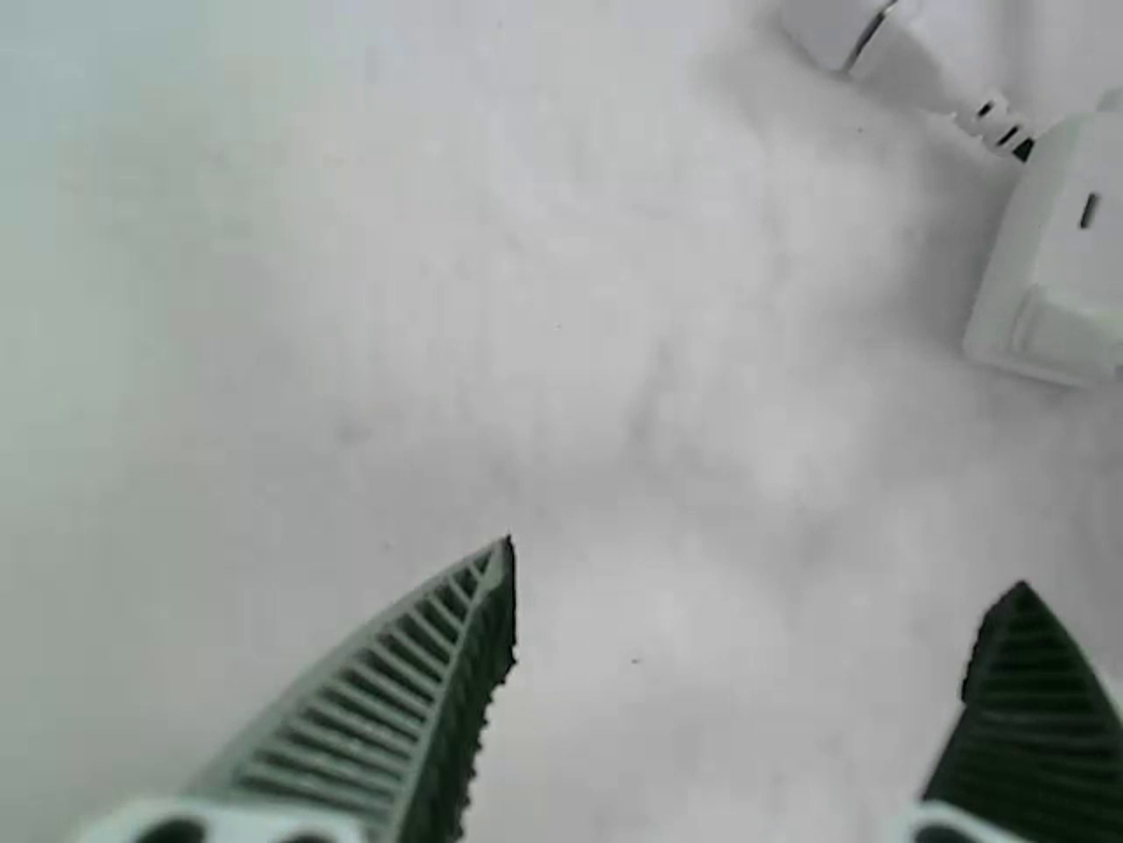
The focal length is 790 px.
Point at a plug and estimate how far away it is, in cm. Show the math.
Position in the image: (1046, 317)
Edges: (1043, 137), (1043, 378)
Apparent size = 378 - 137 = 241 px
Physical size ~ 4.6 cm
Depth = focal length * physical size / apparent size = 790 * 4.6 / 241 = 15.1 cm
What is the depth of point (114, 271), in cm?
19.5
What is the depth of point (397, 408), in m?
0.182
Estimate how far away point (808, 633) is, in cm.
16.6
